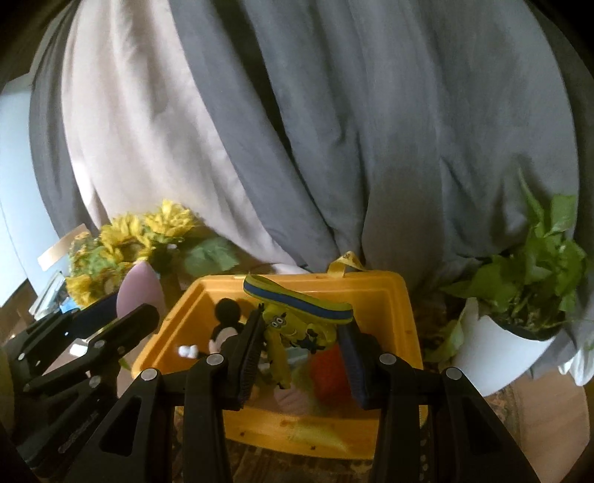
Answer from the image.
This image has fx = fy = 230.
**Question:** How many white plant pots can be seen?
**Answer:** One

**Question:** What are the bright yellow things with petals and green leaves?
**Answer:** They are a bunch of yellow flowers.

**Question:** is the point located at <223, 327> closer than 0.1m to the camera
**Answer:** no

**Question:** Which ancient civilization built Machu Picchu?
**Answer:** The Inca

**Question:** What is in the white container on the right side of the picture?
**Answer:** A leafy green plant

